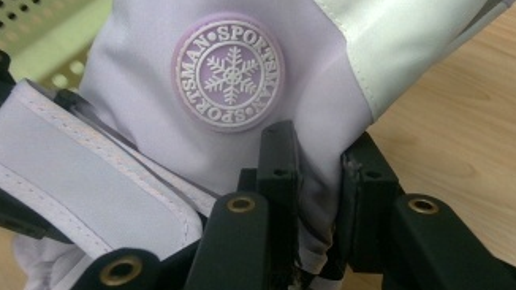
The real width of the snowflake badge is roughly 3 centimeters.
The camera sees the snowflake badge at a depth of 9 centimeters.
